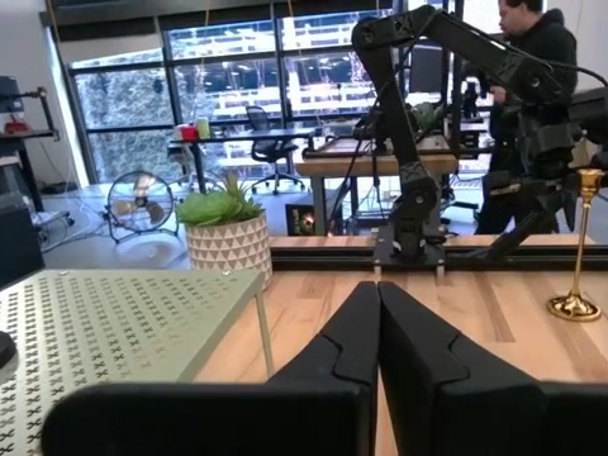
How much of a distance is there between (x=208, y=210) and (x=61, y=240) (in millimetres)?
3963

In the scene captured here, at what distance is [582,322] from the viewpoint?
19.97 inches

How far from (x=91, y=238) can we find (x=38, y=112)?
144.8 centimetres

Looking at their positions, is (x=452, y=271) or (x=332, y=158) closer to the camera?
(x=452, y=271)

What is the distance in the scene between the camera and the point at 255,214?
682mm

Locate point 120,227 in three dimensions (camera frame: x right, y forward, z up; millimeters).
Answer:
(-1644, 3862, 5)

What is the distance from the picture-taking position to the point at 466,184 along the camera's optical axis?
11.725 feet

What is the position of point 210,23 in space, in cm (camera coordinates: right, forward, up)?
(-100.8, 459.9, 224.1)

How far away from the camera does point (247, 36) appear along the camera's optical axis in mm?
4570

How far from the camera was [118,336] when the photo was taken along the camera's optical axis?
29.8 centimetres

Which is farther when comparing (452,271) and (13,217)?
(13,217)

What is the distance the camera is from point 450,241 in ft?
2.658

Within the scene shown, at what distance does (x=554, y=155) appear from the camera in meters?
0.524

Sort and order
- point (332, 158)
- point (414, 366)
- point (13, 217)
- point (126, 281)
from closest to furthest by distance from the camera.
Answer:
point (414, 366)
point (126, 281)
point (332, 158)
point (13, 217)

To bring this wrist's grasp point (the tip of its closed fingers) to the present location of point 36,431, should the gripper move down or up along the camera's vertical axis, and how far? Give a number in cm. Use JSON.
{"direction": "down", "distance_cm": 8.2}

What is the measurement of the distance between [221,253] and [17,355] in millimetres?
367

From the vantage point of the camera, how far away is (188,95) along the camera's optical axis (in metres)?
4.844

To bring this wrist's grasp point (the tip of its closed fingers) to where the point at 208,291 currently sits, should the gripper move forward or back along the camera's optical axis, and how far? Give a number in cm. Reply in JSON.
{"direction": "forward", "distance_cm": 24.5}

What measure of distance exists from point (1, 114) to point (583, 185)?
4776 mm

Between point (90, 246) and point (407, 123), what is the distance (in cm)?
380.9

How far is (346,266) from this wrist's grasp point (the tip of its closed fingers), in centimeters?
64.9

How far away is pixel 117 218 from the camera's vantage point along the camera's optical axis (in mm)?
3869

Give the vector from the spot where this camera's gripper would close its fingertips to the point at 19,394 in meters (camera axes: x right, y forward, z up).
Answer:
(-0.182, 0.139, -0.075)

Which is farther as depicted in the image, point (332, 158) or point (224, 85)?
point (224, 85)

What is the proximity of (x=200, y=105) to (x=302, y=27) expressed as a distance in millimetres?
1443

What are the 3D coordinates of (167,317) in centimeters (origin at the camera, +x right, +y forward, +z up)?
(-10.1, 31.6, -6.7)

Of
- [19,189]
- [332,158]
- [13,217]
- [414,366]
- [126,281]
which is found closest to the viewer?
[414,366]
